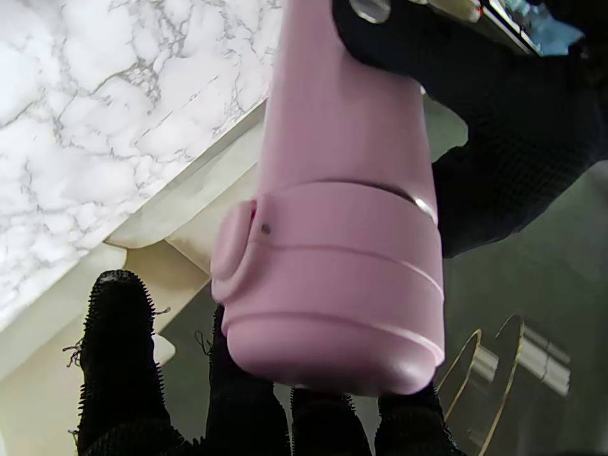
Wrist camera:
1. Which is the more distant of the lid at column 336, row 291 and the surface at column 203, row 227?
surface at column 203, row 227
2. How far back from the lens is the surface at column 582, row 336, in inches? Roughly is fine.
30
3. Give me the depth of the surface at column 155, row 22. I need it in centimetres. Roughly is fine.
27
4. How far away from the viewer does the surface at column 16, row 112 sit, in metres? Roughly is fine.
0.23
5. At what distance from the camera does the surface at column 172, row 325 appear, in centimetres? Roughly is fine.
58
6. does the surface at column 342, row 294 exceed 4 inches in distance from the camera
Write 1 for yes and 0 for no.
0
